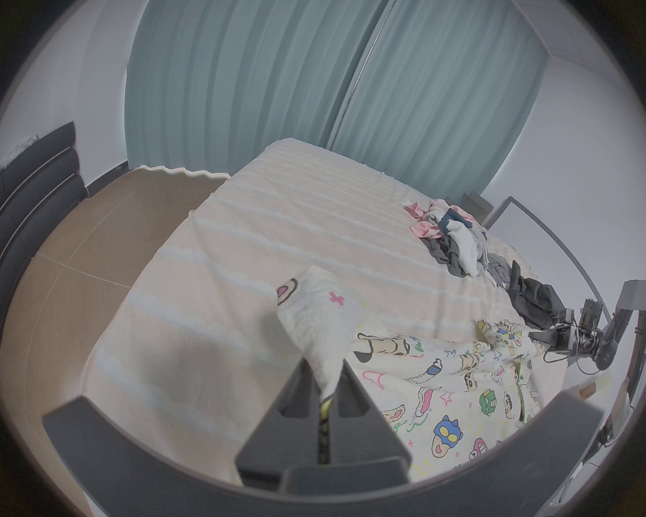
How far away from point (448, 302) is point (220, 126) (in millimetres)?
1528

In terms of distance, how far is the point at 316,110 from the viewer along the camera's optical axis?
92.8 centimetres

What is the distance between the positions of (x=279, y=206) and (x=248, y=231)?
103 mm

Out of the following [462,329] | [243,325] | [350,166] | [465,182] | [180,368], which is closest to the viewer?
[180,368]

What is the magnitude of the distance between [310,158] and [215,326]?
29.09 inches

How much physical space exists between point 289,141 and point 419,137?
0.997 m

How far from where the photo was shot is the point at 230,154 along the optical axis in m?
1.086

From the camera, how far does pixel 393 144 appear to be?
1.117m

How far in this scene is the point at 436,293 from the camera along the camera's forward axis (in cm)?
30.6

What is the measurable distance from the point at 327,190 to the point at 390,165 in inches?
42.30

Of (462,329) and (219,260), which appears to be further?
(462,329)

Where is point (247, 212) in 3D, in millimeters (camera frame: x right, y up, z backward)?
(-134, 82, -291)

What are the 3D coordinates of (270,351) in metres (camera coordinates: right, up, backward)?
(-0.050, -0.088, -0.150)

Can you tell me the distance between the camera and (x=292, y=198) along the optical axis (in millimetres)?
379

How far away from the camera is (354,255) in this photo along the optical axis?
0.302 metres

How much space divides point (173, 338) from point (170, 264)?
0.322 ft

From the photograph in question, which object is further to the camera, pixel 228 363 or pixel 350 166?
pixel 350 166

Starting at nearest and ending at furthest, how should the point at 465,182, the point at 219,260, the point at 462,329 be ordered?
the point at 219,260 → the point at 462,329 → the point at 465,182

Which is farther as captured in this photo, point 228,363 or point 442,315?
point 442,315

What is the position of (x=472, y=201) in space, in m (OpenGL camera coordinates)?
(1.607, 0.610, -1.461)

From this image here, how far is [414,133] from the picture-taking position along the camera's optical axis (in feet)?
3.425

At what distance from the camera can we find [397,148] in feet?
3.739

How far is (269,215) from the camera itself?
305 millimetres
